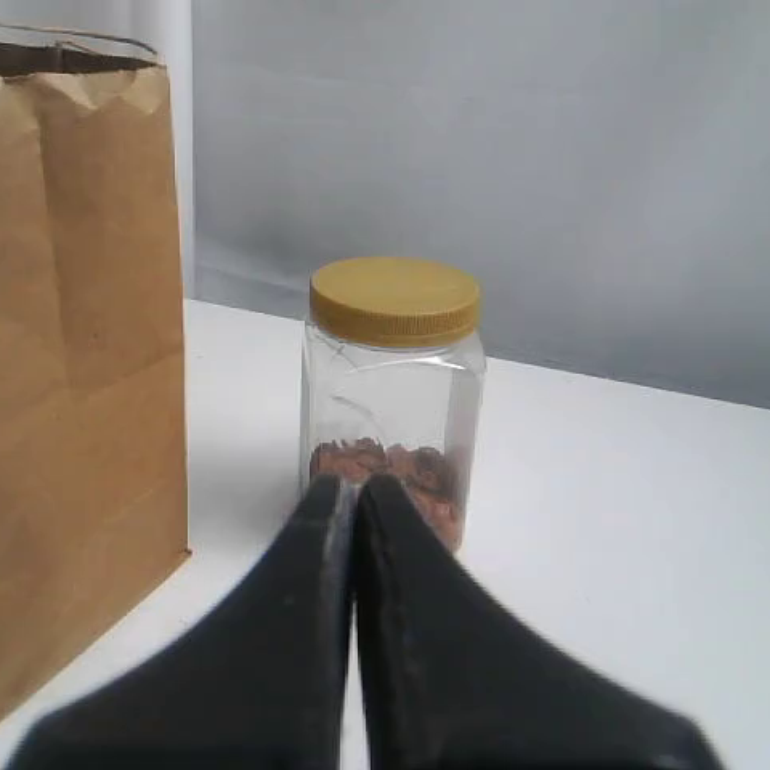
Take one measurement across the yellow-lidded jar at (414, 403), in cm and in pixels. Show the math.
True span ≈ 9.7 cm
Endpoints: (302, 390), (479, 411)
Span in pixels = √((479 − 302)² + (411 − 390)²) = 178 px
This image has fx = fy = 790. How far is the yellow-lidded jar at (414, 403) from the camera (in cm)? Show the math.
Depth = focal length × true span / span in pixels = 790 × 9.7 / 178 = 43.1 cm
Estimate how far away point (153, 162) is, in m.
0.35
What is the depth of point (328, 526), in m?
0.10
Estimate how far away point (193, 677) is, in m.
0.07
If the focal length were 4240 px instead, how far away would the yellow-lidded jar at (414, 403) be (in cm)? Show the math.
Depth = focal length × true span / span in pixels = 4240 × 9.7 / 178 = 231.1 cm
